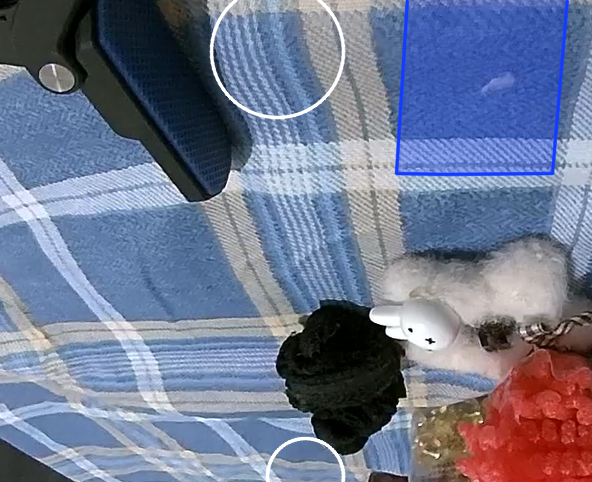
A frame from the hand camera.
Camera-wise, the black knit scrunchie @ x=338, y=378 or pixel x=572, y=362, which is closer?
pixel x=572, y=362
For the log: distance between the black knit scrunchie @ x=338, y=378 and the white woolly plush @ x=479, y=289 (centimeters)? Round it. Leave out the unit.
5
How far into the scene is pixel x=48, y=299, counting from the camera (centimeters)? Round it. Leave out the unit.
19
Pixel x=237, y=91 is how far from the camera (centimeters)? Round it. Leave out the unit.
11
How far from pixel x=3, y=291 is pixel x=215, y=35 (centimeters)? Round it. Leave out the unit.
15
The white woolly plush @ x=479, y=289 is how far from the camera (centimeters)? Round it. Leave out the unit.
12
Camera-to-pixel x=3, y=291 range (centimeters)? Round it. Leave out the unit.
19
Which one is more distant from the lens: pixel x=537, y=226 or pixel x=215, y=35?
pixel x=537, y=226
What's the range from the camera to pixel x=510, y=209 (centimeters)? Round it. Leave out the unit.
12
